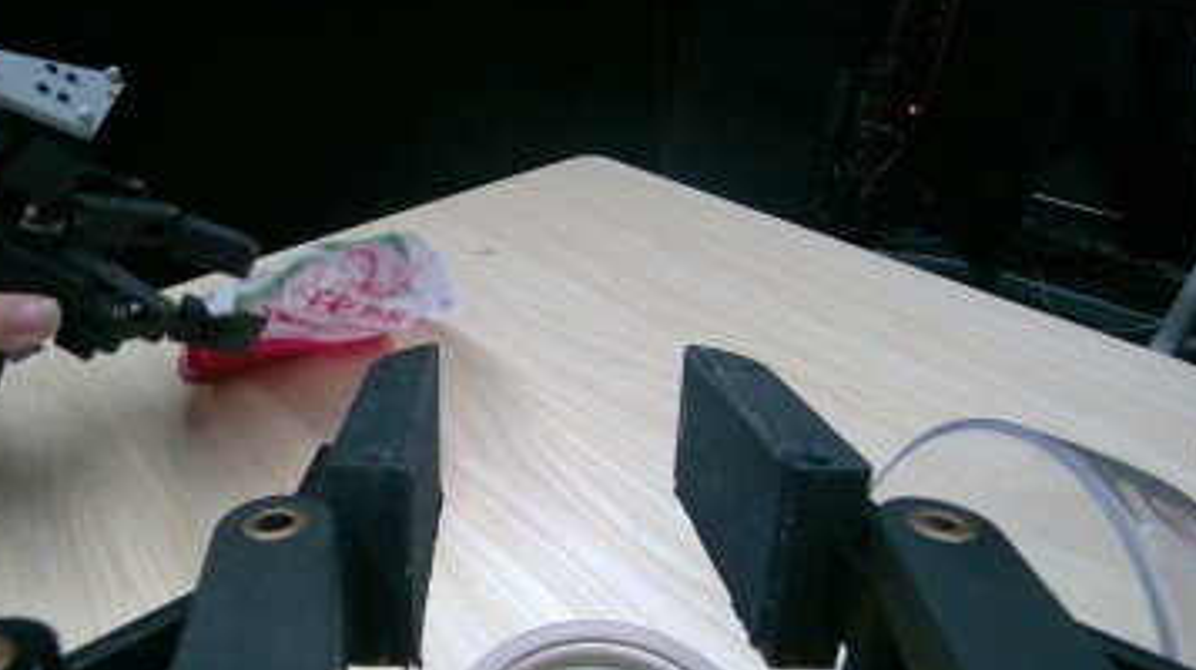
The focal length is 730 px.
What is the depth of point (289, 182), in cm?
133.7
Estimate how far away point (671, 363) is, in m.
0.43
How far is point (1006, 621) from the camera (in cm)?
5.5
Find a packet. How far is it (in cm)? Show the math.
Pixel: (353, 289)
Opposite edges: (296, 252), (320, 346)
Apparent size = √((320 − 296)² + (346 − 252)²) = 97 px
Actual size ≈ 5.4 cm
Depth = focal length × actual size / apparent size = 730 × 5.4 / 97 = 40.6 cm
